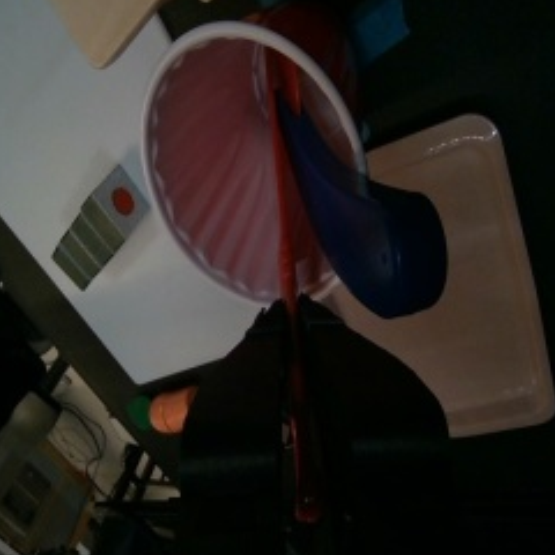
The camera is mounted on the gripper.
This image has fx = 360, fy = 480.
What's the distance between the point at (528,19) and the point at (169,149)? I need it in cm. 19.2 centimetres
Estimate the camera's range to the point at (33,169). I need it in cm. 34.4 centimetres
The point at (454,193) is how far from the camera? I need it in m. 0.242 metres
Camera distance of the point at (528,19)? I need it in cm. 18.8 centimetres
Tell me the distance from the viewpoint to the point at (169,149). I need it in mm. 175 millimetres
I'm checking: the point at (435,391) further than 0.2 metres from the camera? yes
